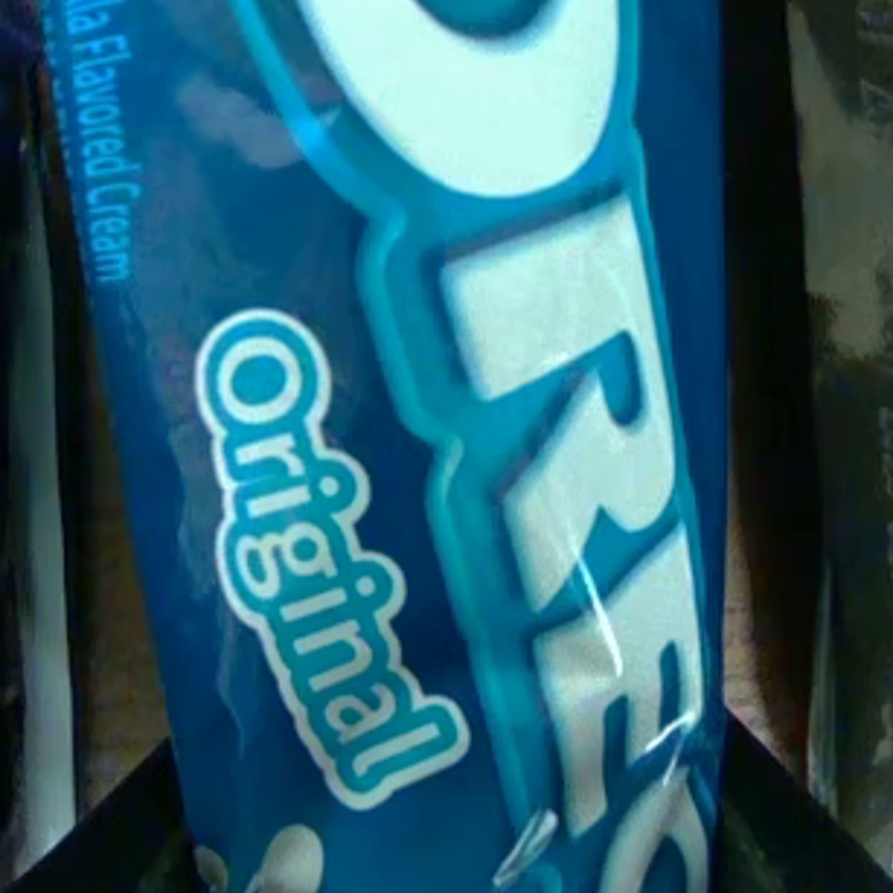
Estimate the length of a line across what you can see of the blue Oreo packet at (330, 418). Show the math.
True span ≈ 3.9 cm
Edges: (113, 423), (724, 411)
Span in pixels = √((724 - 113)² + (423 - 411)²) = 611 px
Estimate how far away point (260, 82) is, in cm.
5.0
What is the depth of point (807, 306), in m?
0.097
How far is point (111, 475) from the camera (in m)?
0.091
